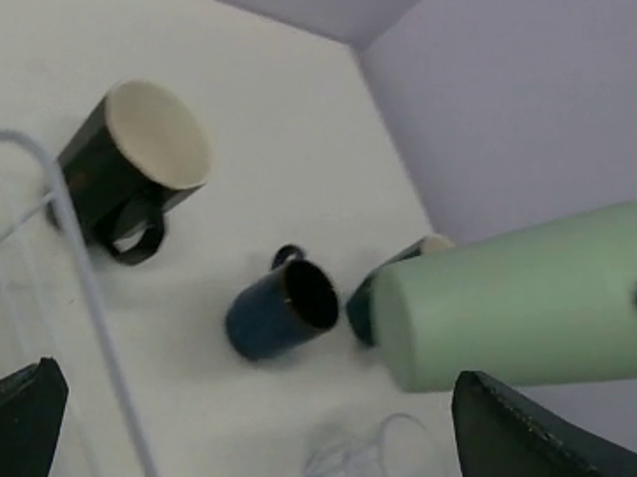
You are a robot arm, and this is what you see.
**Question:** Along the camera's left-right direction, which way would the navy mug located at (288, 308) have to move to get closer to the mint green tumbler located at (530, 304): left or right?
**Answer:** Right

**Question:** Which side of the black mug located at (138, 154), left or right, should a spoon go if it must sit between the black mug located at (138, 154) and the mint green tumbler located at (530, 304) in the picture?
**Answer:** Right

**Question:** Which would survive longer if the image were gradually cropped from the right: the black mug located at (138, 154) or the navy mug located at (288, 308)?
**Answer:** The black mug

